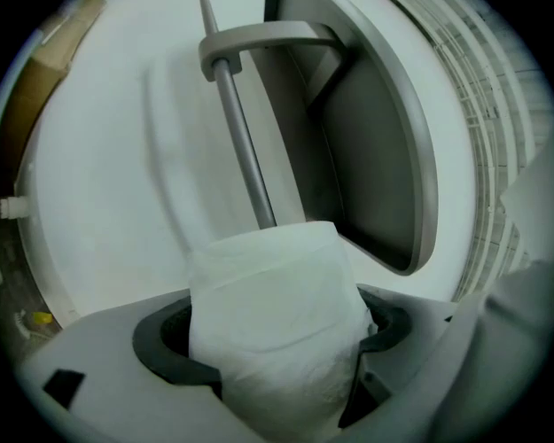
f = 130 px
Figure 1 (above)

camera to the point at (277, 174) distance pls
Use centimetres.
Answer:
12.4
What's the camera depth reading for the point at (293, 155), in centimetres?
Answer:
11.8
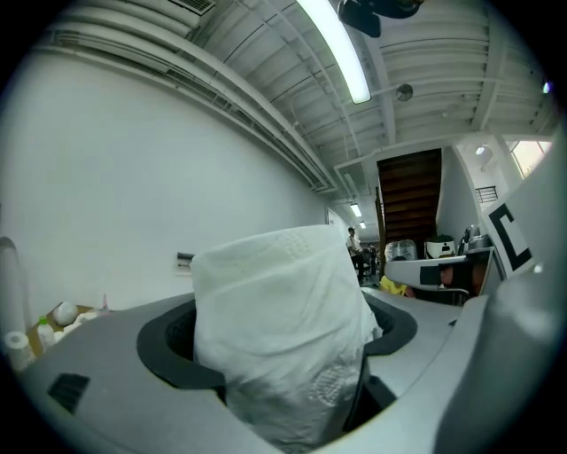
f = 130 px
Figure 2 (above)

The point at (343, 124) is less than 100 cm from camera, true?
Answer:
no
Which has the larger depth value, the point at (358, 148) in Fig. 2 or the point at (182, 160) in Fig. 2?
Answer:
point at (358, 148) in Fig. 2
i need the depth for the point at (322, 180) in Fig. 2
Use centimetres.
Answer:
250.1
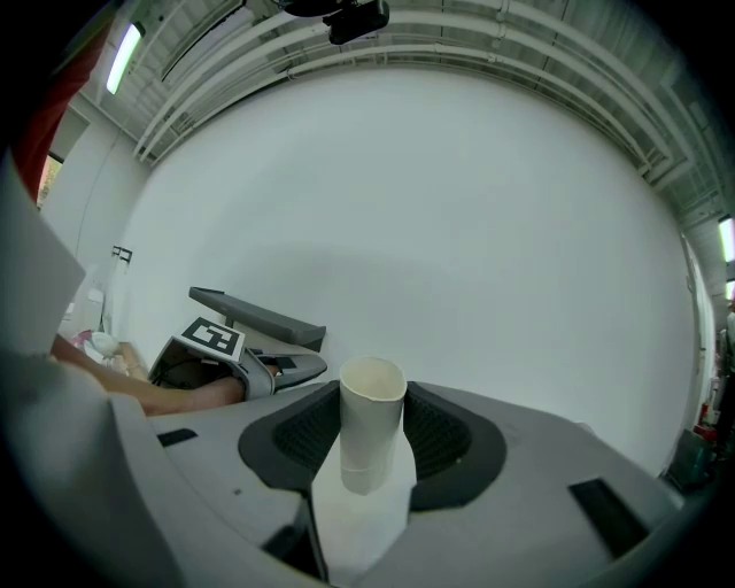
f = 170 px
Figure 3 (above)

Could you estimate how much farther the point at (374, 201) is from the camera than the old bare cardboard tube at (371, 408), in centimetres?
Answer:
23.0
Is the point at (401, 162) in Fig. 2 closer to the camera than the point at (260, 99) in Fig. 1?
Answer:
no
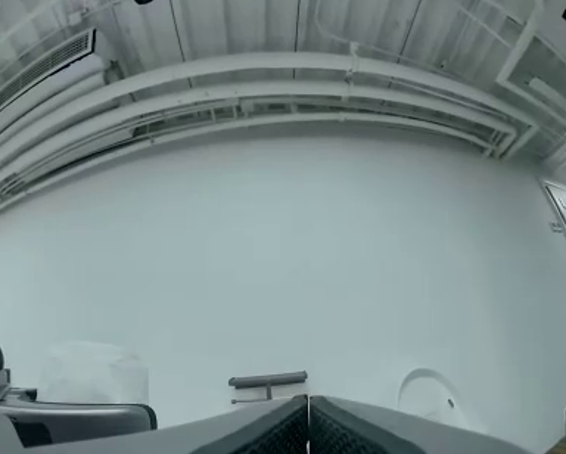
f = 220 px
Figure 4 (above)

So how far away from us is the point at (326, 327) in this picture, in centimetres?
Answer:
86.6
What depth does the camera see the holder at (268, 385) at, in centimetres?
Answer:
69.4
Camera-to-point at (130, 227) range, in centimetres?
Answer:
119.2
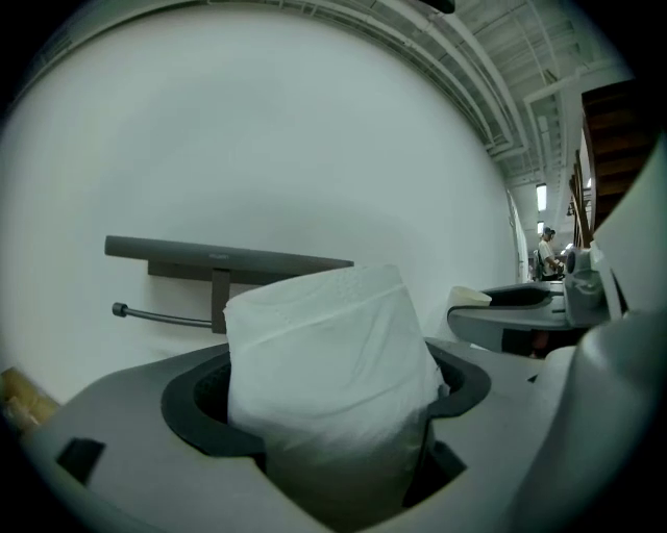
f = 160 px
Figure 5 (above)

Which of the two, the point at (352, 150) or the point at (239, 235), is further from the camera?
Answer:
point at (352, 150)
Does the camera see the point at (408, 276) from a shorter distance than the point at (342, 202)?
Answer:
no
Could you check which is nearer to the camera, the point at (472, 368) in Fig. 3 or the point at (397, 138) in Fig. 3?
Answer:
point at (472, 368) in Fig. 3
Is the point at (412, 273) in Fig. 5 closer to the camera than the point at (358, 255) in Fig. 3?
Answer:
no
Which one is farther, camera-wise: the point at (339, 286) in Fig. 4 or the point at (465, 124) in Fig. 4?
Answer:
point at (465, 124) in Fig. 4
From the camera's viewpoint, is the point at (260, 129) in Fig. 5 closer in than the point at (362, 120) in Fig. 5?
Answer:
yes
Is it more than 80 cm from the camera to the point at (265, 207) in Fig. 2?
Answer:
yes
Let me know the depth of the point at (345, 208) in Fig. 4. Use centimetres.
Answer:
122.4
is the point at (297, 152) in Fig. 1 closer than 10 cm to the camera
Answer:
no
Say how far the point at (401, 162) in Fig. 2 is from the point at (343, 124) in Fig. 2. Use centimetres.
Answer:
136.5
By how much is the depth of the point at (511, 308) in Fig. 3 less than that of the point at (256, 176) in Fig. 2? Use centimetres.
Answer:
136.0
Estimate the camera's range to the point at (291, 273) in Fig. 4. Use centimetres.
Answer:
100.9
